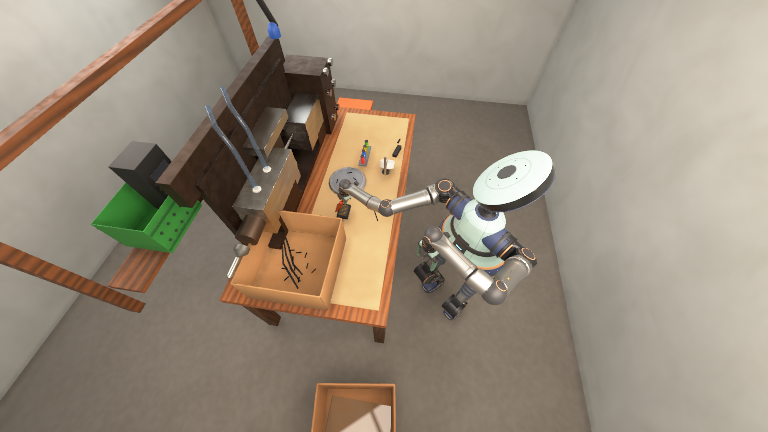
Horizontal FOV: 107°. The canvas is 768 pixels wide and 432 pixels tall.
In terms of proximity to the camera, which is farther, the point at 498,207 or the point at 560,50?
the point at 560,50

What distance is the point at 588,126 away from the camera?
2.239 m

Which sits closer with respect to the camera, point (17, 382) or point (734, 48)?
point (734, 48)

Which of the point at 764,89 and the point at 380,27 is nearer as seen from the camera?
the point at 764,89

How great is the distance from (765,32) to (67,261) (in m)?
4.169

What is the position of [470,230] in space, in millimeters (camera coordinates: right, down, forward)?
(381, 64, 1260)

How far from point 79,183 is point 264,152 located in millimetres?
1797

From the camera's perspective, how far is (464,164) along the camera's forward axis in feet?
9.990

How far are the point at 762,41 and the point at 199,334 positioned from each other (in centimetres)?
340.8

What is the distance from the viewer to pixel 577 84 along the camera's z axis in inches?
97.51

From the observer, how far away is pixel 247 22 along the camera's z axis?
6.718 ft

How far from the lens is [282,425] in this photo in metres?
1.808

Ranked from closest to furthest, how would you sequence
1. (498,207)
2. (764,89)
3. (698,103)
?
(498,207) → (764,89) → (698,103)

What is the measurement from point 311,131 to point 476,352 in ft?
6.312

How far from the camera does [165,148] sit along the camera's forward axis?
9.429 ft

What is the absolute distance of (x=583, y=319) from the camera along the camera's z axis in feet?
6.589

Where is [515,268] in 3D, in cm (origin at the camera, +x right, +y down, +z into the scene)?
(49.4, 19.7, 107.5)

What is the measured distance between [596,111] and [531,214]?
96.6 centimetres

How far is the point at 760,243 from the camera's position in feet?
3.503

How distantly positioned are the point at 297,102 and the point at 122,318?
209.1 centimetres

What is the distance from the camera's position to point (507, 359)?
6.625 feet

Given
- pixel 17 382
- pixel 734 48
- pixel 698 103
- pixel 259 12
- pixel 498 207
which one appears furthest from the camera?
pixel 259 12

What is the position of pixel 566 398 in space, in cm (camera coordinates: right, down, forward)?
(120.7, 120.7, 189.3)
